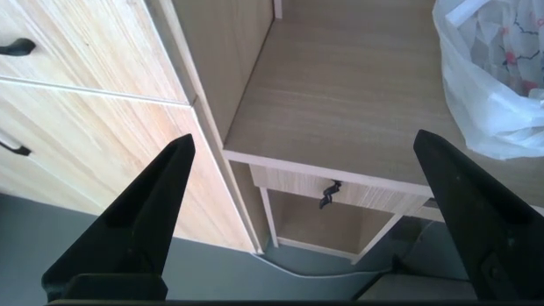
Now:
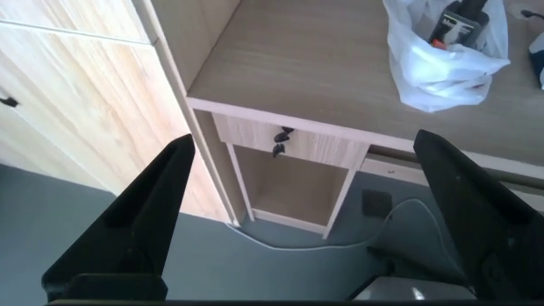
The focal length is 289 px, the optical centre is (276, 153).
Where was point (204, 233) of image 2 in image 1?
[225, 263]
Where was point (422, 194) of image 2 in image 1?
hidden
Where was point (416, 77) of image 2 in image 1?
[494, 126]
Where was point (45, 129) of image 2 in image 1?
[59, 171]
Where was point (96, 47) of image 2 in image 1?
[124, 106]
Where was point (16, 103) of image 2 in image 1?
[29, 152]
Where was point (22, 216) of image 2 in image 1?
[35, 248]
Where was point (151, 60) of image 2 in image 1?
[187, 120]
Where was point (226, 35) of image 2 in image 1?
[259, 71]
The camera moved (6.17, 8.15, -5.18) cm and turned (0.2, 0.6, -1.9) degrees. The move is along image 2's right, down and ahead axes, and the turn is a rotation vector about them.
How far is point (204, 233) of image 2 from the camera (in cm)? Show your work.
Same point in image 1: (225, 263)
Lens distortion: small
Without the rotation = (225, 263) rotated by (-0.2, -0.6, 1.9) degrees = (218, 263)
Parallax in y = 263 - 233 = 30 px
Pixels from centre = 263 - 153 = 110 px
Depth = (focal length × move down - pixels from centre × move ahead) / parallax = (289 × 8.15 - 110 × (-5.18)) / 30 = (2355.35 - (-569.8)) / 30 = 2925.15 / 30 = 97.5 cm
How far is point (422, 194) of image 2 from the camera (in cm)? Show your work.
Same point in image 1: hidden, so can't triangulate
Depth by eye ≈ 102.9 cm
